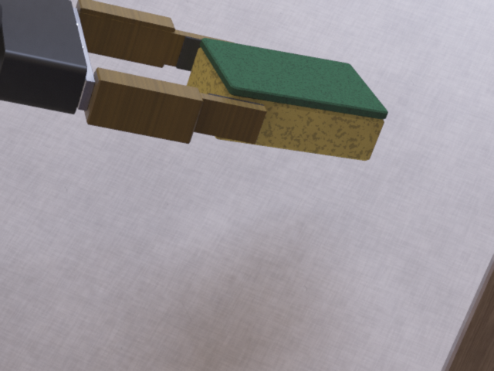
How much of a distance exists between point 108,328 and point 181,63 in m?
0.18

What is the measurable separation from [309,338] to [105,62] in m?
0.28

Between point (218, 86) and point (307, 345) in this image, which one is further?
point (307, 345)

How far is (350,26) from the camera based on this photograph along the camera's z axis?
1.07 m

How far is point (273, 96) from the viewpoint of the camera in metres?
0.86

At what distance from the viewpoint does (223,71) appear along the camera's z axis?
2.855 feet

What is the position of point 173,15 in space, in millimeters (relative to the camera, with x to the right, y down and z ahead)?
(-57, -130, 1085)

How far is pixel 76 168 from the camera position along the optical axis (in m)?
1.01

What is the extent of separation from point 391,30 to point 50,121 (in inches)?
10.47

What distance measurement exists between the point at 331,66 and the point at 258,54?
0.05m

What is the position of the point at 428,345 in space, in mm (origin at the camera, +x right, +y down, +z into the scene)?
(120, 106, 931)

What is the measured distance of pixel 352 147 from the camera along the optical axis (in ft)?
2.96

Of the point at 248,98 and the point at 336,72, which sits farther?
the point at 336,72

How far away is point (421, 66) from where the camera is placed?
1051mm

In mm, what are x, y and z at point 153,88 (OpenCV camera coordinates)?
(-54, -57, 823)

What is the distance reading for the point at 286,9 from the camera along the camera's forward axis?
108.4cm

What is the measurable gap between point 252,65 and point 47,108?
143 millimetres

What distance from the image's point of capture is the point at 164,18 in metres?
0.93

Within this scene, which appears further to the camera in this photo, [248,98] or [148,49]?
[148,49]

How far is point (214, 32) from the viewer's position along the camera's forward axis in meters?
1.08

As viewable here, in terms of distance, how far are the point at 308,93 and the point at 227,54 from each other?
0.06 meters
